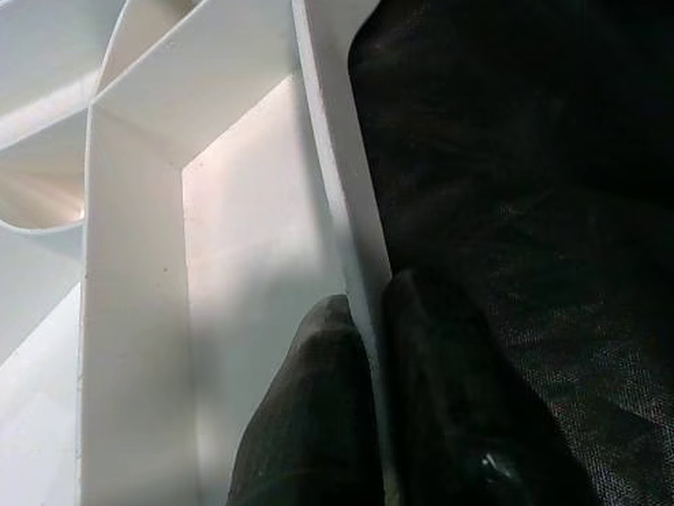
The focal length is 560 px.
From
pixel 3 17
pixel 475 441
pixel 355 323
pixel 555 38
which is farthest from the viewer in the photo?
pixel 3 17

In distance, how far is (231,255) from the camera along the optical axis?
0.455 feet

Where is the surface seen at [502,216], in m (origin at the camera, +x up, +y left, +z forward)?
(0.007, -0.032, 0.108)

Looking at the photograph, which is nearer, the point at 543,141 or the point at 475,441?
the point at 475,441

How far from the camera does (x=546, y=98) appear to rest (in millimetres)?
115

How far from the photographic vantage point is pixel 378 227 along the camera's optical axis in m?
0.104

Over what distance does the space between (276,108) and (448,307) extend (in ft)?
0.311

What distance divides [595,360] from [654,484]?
2.0cm

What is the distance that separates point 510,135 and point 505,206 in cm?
1.6

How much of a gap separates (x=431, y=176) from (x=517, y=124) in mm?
20

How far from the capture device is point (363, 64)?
138 mm

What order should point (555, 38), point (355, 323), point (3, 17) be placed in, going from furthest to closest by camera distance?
1. point (3, 17)
2. point (555, 38)
3. point (355, 323)

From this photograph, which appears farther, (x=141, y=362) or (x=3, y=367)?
(x=3, y=367)

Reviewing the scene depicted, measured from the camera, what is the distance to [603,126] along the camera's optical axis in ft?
0.356

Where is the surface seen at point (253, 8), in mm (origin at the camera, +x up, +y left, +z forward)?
(59, 21, 132)

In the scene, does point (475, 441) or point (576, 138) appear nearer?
point (475, 441)

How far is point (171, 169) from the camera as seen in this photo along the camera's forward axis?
0.159m

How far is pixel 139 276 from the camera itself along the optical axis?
0.435ft

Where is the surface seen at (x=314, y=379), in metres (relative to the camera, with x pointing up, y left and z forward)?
(-0.016, 0.003, 0.071)

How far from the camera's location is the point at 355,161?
10.1cm

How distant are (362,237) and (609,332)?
0.046 m

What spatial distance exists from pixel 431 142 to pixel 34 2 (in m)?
0.129

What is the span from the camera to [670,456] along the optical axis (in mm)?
87
